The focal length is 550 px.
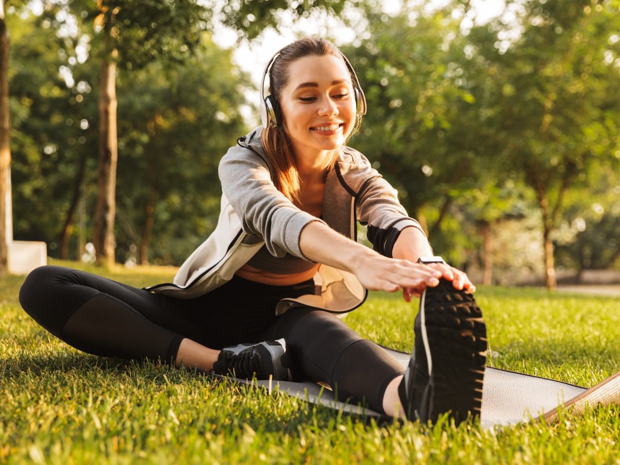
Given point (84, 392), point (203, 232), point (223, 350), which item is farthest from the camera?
point (203, 232)

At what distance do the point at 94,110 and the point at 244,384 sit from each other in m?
18.9

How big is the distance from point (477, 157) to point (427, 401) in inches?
414

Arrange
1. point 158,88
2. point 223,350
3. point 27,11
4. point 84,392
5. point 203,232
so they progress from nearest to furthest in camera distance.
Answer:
1. point 84,392
2. point 223,350
3. point 27,11
4. point 158,88
5. point 203,232

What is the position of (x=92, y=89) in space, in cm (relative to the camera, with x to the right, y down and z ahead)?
(-758, -499, 1934)

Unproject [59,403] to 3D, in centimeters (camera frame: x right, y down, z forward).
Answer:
(-78, 54, 173)

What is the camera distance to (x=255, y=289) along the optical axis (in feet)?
8.68

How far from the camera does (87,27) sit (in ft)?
40.2

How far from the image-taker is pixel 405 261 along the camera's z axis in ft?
5.41

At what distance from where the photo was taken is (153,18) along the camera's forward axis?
273 inches

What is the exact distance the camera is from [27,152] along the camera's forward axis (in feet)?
59.5

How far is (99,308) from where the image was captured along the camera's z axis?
7.76ft

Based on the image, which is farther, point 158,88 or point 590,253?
point 590,253

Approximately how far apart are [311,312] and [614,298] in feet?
24.6

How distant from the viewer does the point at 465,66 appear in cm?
1211

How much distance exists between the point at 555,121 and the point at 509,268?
692 inches

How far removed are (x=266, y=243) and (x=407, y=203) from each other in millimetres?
17164

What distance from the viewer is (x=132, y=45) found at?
809 centimetres

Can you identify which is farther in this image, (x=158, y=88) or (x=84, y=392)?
(x=158, y=88)

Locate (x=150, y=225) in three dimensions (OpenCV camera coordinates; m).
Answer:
(-5.93, -0.25, 20.58)

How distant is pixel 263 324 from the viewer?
8.69 ft

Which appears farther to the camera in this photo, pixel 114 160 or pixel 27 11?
pixel 27 11

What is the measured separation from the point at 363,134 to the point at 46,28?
10417mm
